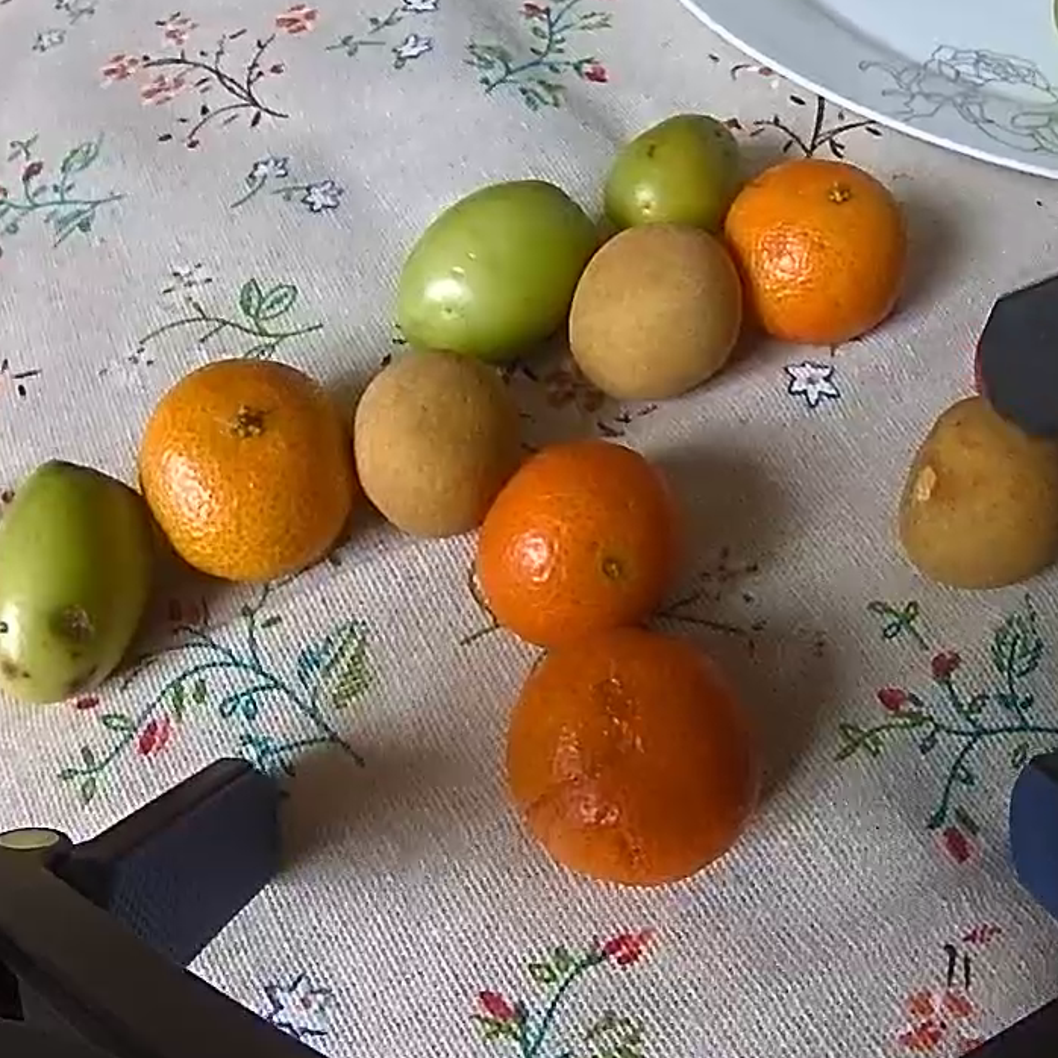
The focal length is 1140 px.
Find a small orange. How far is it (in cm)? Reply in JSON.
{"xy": [814, 229], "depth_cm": 18.1}
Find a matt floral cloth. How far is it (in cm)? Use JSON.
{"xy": [141, 112], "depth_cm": 23.0}
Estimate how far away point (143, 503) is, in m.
0.16
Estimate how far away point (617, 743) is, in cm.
13.5
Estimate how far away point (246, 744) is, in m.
0.16
